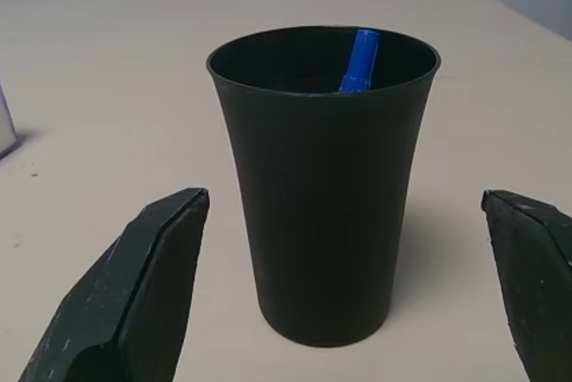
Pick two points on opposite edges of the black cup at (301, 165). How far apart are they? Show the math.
True span: about 12.8 cm
Opposite edges: (269, 325), (330, 26)
Span in the image = sqrt((330 - 269)^2 + (325 - 26)^2) = 305 px
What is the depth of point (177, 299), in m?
0.103
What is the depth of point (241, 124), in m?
0.175
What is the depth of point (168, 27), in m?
0.697
